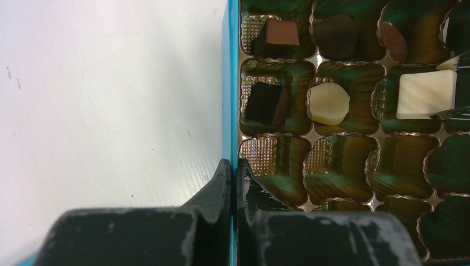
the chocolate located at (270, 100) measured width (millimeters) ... 37
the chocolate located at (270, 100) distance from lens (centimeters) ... 20
